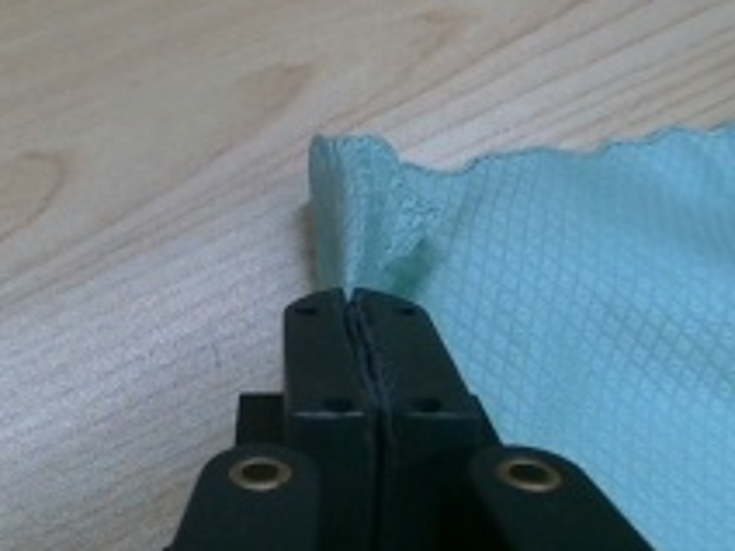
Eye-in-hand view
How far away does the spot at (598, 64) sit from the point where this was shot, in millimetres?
Roughly 166 millimetres.

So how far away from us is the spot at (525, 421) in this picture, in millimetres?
Roughly 111 millimetres.

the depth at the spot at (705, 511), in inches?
Roughly 4.3 inches.

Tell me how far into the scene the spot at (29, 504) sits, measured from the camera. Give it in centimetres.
Roughly 10.7 centimetres.

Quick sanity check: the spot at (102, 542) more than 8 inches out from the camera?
No.

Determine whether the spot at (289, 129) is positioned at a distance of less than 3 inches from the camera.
No.

